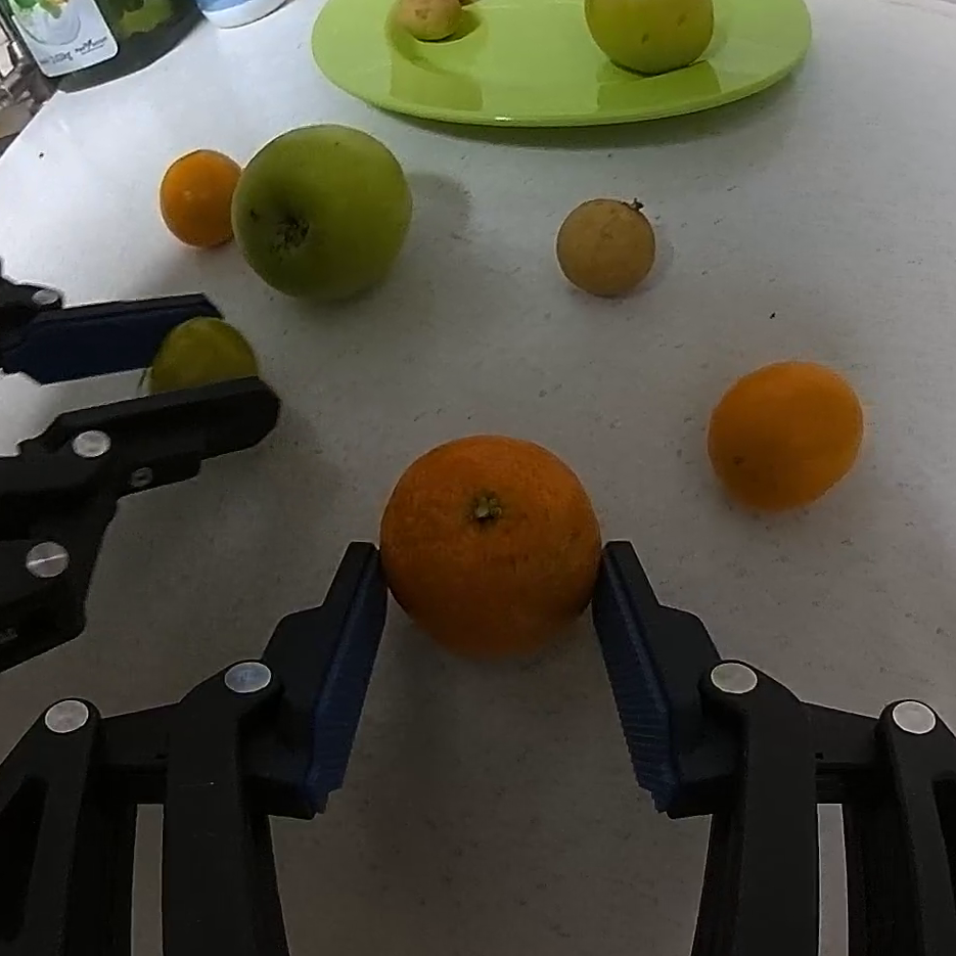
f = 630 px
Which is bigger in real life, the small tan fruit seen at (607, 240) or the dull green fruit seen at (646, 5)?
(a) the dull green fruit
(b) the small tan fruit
a
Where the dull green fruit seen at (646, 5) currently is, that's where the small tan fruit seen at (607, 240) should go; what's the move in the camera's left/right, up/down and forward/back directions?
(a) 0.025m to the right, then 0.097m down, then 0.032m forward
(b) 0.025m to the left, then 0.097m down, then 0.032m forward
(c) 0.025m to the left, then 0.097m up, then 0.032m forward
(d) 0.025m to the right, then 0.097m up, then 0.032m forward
d
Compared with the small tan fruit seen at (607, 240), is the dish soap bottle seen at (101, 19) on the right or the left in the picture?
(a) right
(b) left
b
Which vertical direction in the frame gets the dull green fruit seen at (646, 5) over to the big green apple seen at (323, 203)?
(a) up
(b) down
b
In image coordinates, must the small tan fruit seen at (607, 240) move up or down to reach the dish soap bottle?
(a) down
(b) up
b
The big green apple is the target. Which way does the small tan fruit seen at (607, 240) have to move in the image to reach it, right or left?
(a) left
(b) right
a
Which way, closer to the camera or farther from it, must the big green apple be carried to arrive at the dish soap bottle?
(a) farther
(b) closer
a
